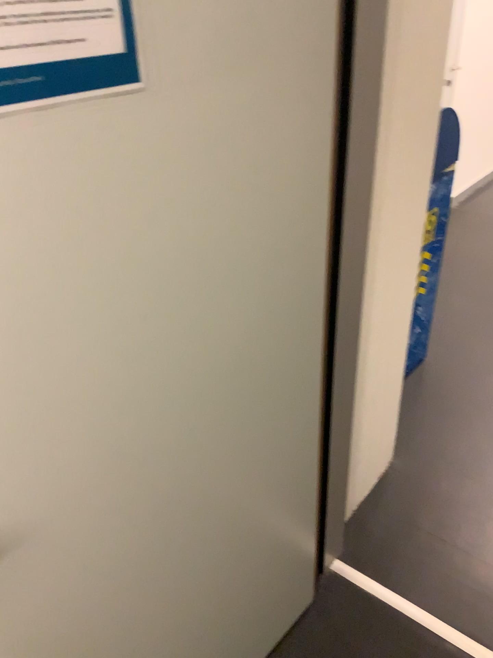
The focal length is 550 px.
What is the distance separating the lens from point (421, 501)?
179cm

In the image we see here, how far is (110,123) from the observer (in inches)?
22.6

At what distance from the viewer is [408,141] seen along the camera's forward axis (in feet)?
4.11

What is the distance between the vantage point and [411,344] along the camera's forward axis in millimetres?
2154

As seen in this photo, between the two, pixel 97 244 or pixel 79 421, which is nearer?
pixel 97 244

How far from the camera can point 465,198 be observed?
3.33 metres

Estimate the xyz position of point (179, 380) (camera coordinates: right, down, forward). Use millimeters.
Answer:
(-93, 83, 775)

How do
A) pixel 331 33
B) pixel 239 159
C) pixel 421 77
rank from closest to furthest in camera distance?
pixel 239 159 → pixel 331 33 → pixel 421 77

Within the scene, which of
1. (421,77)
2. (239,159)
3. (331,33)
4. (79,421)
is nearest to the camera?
(79,421)

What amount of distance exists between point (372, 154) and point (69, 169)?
64 centimetres

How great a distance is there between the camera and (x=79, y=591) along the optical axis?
76 centimetres

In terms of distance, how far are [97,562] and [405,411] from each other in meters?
1.65

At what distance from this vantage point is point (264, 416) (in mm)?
977

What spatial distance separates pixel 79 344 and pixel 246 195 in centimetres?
31

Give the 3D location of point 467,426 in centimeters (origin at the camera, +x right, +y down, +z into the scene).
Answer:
(85, 40, 209)

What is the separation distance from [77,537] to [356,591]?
1051 millimetres

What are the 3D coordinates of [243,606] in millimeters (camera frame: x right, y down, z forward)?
(-3, 610, 1169)

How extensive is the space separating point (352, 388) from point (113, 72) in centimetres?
91

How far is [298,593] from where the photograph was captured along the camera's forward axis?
1.37 meters

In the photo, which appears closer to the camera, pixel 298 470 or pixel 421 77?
pixel 298 470

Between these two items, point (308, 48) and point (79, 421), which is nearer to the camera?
point (79, 421)

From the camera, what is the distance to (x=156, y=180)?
25.0 inches

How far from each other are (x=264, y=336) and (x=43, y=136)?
0.49 m
